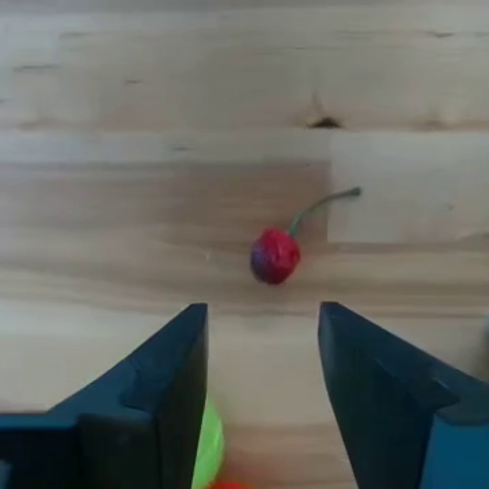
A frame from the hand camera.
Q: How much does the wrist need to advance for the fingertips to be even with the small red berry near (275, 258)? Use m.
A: 0.067m
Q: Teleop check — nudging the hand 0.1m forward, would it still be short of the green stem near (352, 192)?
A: no
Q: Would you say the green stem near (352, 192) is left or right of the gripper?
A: right
